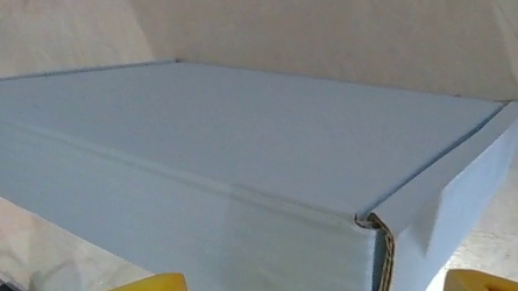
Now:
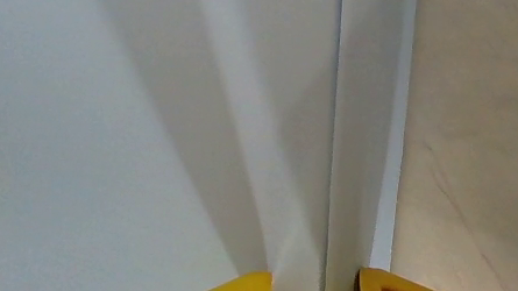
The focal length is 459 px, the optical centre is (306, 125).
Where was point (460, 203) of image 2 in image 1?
out of view
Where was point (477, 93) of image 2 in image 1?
out of view
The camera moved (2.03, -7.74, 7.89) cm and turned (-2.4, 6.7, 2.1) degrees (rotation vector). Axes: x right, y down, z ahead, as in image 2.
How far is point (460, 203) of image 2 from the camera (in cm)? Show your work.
Same point in image 1: out of view, so can't triangulate
Depth ≈ 10.5 cm
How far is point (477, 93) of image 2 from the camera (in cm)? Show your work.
Same point in image 1: out of view, so can't triangulate
Depth ≈ 9.8 cm
